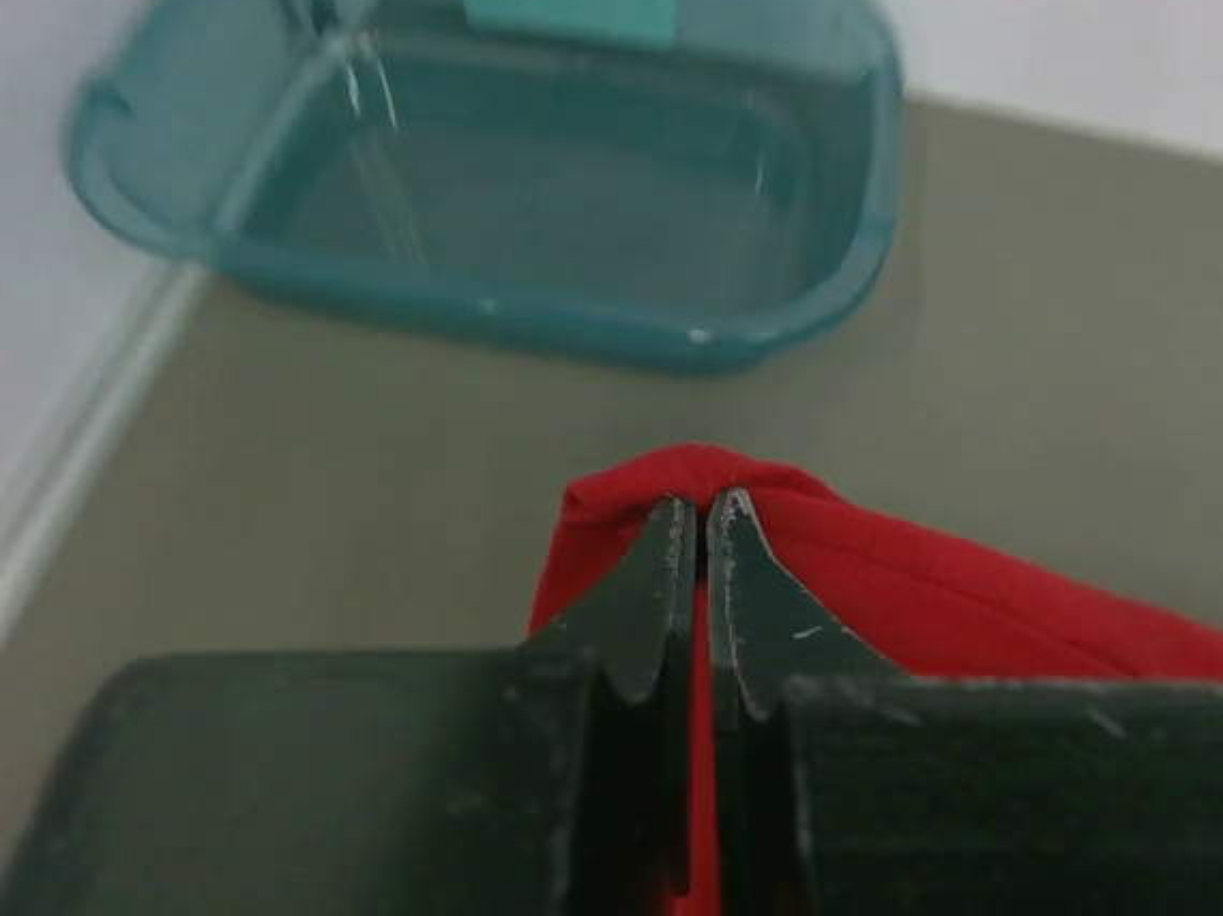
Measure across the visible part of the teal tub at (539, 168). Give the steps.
Actual span ≈ 37.5 cm
Edge pixels: (106, 57), (895, 187)
Span in the image = √((895 - 106)² + (187 - 57)²) = 800 px
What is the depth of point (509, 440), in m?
0.400
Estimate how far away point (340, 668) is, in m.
0.034
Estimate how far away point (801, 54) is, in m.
0.460
